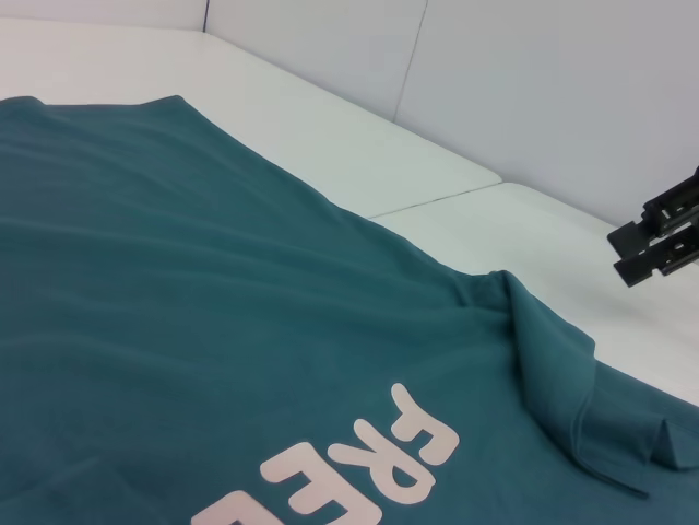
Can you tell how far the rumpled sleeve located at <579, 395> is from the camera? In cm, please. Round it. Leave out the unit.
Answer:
40
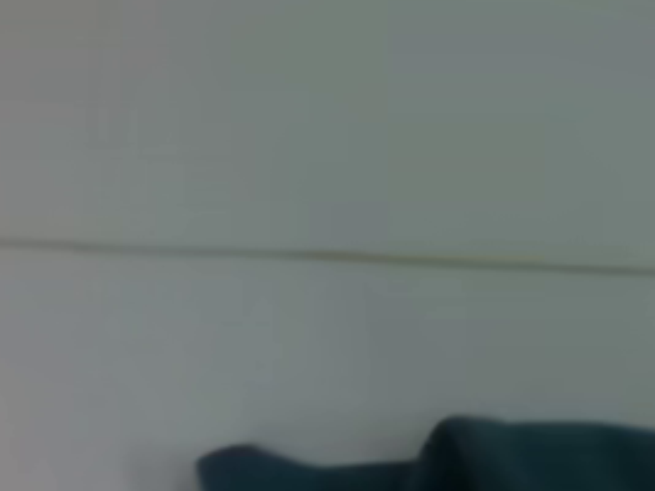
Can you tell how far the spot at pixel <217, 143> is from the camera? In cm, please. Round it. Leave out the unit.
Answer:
36
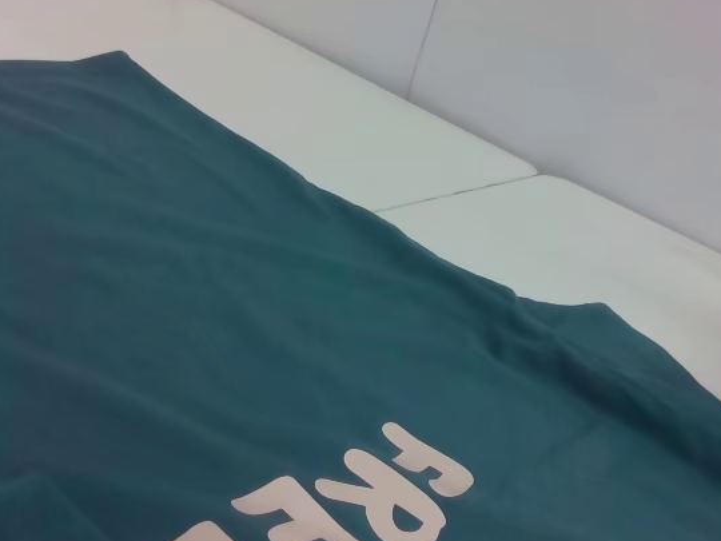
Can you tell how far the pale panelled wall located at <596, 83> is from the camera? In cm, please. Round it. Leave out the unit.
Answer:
80
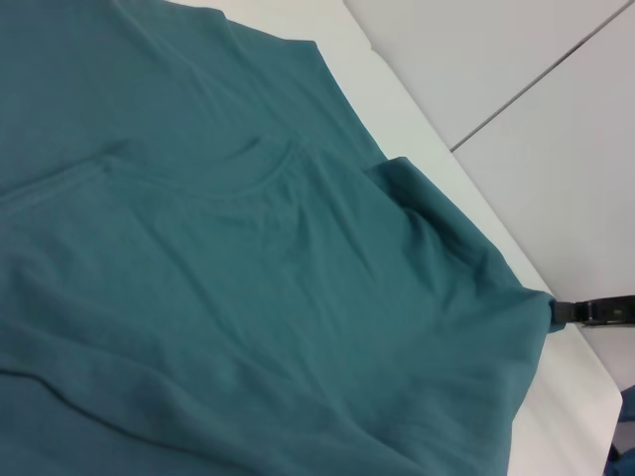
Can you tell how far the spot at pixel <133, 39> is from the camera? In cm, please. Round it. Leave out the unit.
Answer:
43
